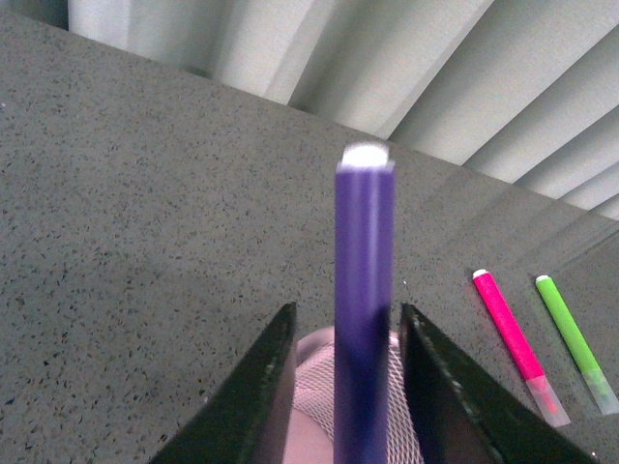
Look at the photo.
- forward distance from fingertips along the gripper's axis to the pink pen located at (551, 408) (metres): 0.120
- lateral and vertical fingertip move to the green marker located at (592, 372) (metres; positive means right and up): +0.250, -0.212
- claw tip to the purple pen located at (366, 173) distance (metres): 0.038
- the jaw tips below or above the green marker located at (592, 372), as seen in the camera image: above
